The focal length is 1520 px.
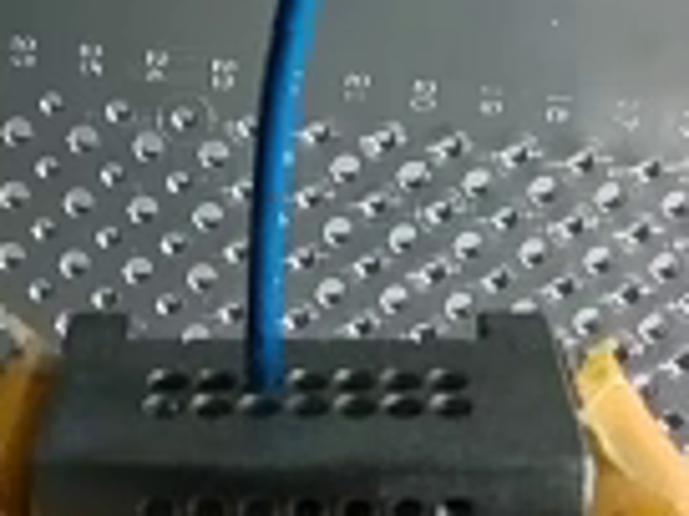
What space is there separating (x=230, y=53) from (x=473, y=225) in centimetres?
9.0

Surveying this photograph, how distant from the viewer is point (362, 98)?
0.452 m

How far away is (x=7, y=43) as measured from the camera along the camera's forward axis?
0.446 m

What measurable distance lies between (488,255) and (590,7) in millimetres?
81

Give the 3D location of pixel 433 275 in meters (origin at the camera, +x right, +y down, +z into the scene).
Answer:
(0.027, 0.005, 0.473)

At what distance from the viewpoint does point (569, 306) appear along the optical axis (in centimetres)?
47.4

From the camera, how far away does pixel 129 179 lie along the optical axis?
46.0 centimetres

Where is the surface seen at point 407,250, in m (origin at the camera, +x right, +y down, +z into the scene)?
(0.019, -0.002, 0.468)

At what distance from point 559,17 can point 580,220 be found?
0.206 ft

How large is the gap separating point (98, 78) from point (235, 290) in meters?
0.078

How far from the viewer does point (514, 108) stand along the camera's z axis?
453 millimetres

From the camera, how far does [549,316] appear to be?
0.474m

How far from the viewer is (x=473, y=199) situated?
0.462m

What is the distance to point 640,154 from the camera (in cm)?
45.7

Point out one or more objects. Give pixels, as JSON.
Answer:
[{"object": "cable", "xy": [301, 53]}]
